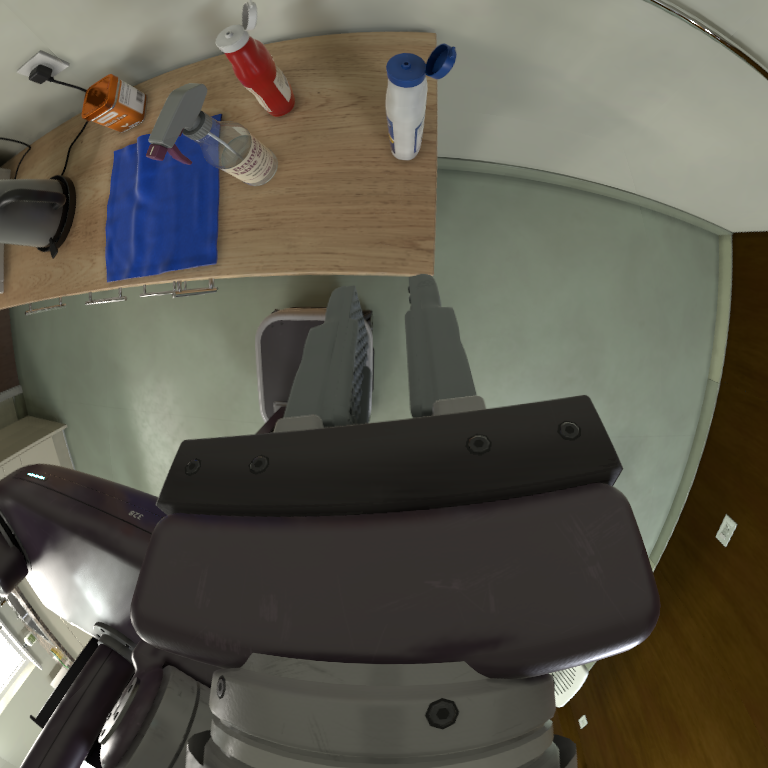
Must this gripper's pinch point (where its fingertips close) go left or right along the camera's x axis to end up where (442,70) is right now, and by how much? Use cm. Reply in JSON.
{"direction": "right", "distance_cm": 5.2}

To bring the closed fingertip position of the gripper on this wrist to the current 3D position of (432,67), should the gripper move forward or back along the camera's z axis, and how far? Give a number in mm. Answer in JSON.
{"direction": "forward", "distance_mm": 98}

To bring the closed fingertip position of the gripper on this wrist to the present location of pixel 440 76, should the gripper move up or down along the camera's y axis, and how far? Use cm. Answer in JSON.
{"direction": "up", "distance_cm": 25.3}

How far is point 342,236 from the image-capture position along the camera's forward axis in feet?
1.63

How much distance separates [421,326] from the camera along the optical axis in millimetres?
110

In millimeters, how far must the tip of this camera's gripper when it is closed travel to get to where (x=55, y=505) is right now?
336

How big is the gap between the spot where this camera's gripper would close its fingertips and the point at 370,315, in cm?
112.0

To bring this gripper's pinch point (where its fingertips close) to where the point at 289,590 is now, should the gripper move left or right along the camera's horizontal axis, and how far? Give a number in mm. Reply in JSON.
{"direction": "left", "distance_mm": 16}

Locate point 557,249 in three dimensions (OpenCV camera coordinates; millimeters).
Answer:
(688, -534, 1213)

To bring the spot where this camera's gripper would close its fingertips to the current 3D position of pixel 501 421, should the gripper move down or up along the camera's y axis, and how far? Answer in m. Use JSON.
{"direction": "down", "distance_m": 0.040}

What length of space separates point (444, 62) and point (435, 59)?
39 millimetres

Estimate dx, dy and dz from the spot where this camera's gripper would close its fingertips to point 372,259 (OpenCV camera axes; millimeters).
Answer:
(-19, -153, 353)

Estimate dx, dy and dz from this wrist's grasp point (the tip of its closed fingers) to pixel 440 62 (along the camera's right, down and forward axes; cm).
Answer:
(5.3, -27.8, 8.7)

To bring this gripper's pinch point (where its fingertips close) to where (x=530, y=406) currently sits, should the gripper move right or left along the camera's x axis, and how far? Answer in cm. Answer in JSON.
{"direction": "right", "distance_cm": 2.7}

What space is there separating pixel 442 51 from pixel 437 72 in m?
0.04

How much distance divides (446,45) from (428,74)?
3.7 centimetres

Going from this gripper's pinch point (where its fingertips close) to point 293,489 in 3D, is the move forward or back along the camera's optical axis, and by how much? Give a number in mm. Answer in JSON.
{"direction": "back", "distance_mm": 88}

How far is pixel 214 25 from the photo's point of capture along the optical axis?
1.042 ft

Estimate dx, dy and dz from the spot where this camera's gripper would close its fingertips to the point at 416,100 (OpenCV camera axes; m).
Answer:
(0.033, -0.270, 0.140)

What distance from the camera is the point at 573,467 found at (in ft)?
0.18
